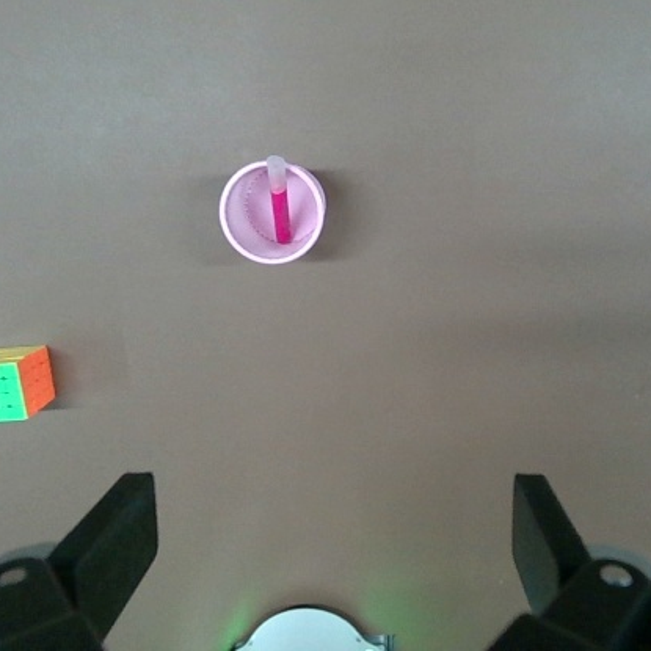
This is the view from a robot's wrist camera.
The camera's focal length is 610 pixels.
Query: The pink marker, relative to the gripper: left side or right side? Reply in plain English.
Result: Left!
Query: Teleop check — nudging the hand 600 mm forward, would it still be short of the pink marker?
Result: no
